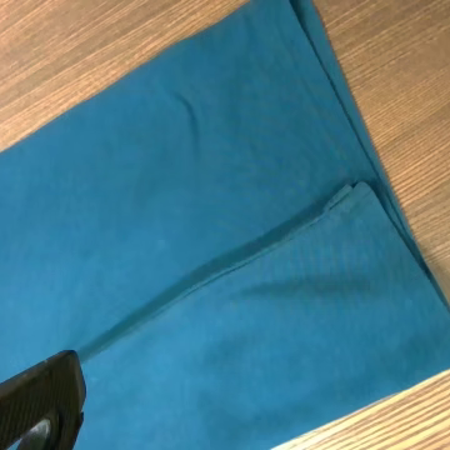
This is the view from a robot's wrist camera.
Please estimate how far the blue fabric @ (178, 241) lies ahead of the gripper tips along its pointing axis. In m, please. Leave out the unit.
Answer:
0.238
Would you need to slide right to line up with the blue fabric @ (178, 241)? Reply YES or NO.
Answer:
NO
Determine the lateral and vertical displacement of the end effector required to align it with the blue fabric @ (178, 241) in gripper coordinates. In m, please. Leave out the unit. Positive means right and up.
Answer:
(-0.094, -0.087)
